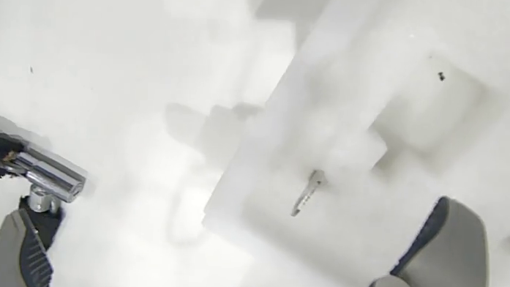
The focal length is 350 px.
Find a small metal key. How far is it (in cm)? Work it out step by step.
Position in the image: (305, 192)
Edge pixels: (293, 205), (324, 172)
Apparent size = sqrt((324 - 293)**2 + (205 - 172)**2) = 45 px
Physical size ~ 2.3 cm
Distance = focal length * physical size / apparent size = 350 * 2.3 / 45 = 17.9 cm
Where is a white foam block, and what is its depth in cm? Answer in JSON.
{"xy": [495, 126], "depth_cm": 14.2}
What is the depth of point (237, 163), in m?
0.18
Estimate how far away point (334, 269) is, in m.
0.19
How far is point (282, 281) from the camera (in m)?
0.25
